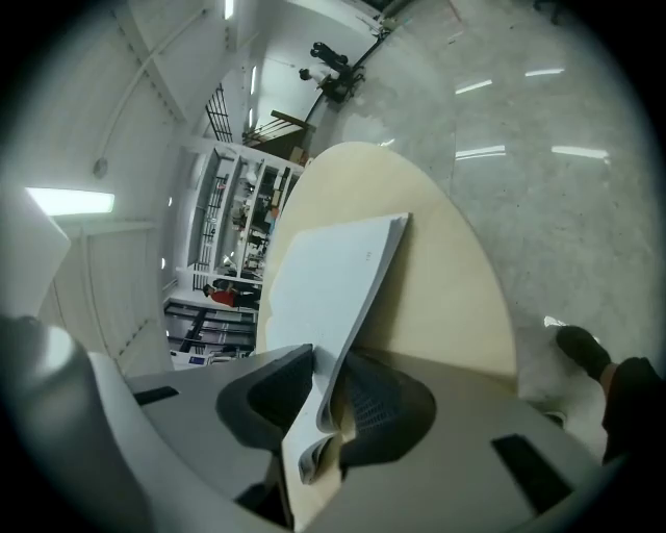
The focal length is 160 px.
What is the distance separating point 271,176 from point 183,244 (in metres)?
7.31

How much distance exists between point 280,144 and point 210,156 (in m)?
4.06

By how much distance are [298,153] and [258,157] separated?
100.0 centimetres

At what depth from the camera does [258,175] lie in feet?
6.79

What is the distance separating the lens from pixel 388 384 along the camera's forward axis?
2.72 inches

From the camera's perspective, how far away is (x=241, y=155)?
82.00 inches

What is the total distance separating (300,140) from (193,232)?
4.55 metres

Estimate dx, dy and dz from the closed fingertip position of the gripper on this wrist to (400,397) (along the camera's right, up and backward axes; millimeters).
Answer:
(42, -9, 45)

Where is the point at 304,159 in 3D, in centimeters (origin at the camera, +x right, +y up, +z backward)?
(-51.6, 231.1, -287.5)

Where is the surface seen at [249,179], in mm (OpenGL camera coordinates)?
(-1225, 1396, -2072)

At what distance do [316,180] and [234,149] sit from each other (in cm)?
283.5

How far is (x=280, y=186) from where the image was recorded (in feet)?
7.35

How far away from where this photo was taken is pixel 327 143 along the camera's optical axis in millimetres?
2810

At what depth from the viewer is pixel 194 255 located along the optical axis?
7.192 feet

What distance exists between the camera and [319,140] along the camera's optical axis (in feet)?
9.41

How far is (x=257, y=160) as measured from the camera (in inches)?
86.73

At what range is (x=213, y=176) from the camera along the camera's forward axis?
2.12m

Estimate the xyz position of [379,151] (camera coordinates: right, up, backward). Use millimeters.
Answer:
(53, 126, -140)

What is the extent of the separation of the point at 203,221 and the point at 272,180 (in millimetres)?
1459
